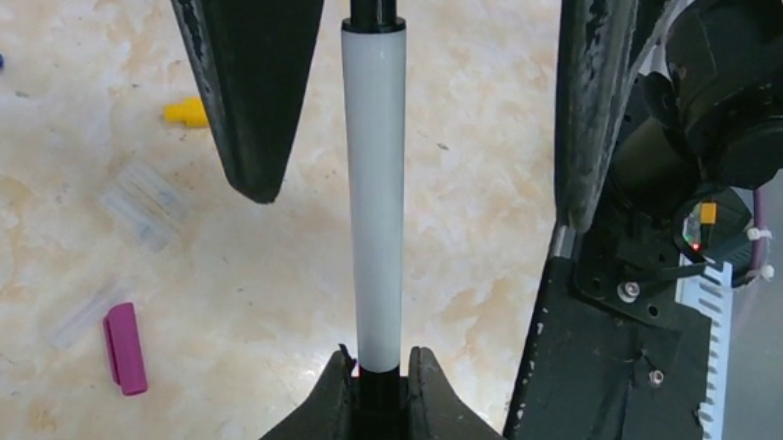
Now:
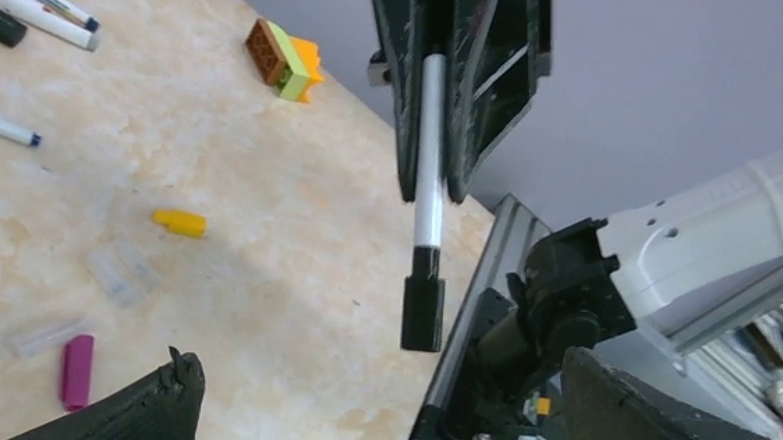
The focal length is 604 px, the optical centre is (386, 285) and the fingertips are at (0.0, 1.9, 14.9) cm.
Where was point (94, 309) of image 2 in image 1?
[126, 263]
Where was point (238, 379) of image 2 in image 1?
[314, 296]
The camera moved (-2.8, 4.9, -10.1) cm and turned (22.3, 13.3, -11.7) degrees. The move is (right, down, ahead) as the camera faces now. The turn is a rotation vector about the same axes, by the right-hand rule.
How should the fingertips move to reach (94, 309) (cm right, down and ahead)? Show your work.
Match in image 1: (126, 263)
Lens distortion: small
With the camera's turn undone = (126, 263) rotated by (-22.3, -13.3, 11.7) degrees = (-96, 440)
Shift in x = -96 - 94 = -190 px
Pixels from centre = -96 - 386 = -482 px
Depth = (focal length × move right - pixels from centre × move ahead) / shift = (604 × (-2.8) - (-482) × (-10.1)) / (-190) = (-1691.2 - 4868.2) / (-190) = -6559.4 / (-190) = 34.5 cm
Right of the camera = (x - centre x) × depth / focal length = (94 - 386) × 34.5 / 604 = -16.7 cm
Down from the camera = (y - centre y) × depth / focal length = (309 - 285) × 34.5 / 604 = 1.4 cm
Offset = (right, down, depth) - fingertips = (-16.7, 1.4, 34.5) - (0.0, 1.9, 14.9) = (-16.7, -0.5, 19.6) cm
If I closed now, would that point be between the fingertips? no
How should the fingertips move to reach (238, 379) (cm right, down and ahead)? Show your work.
Match in image 1: (314, 296)
Lens distortion: small
With the camera's turn undone = (314, 296) rotated by (-22.3, -13.3, 11.7) degrees = (124, 520)
Shift in y = 520 - 379 = 141 px
Pixels from centre = 520 - 285 = 235 px
Depth = (focal length × move down - pixels from centre × move ahead) / shift = (604 × 4.9 - 235 × (-10.1)) / 141 = (2959.6 - (-2373.5)) / 141 = 5333.1 / 141 = 37.8 cm
Right of the camera = (x - centre x) × depth / focal length = (238 - 386) × 37.8 / 604 = -9.3 cm
Down from the camera = (y - centre y) × depth / focal length = (379 - 285) × 37.8 / 604 = 5.9 cm
Offset = (right, down, depth) - fingertips = (-9.3, 5.9, 37.8) - (0.0, 1.9, 14.9) = (-9.3, 4.0, 22.9) cm
If I closed now, would that point be between the fingertips? no
